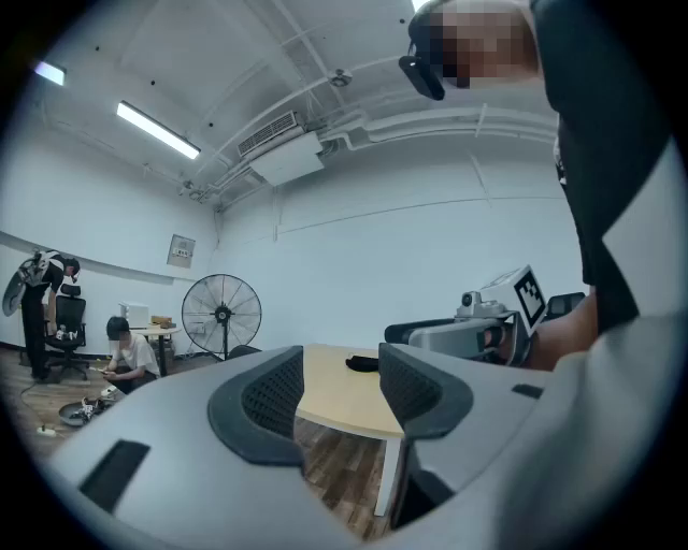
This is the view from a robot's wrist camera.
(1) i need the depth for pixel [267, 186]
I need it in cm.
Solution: Close to 258.2cm.
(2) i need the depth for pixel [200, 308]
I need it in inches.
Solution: I'd say 49.3in.
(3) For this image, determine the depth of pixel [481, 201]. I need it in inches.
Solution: Pixel [481, 201] sits about 51.9in away.
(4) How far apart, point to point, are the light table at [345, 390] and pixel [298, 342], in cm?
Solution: That's roughly 120.1cm.
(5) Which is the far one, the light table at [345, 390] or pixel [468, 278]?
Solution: That would be pixel [468, 278].
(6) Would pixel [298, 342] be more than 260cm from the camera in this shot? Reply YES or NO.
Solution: NO
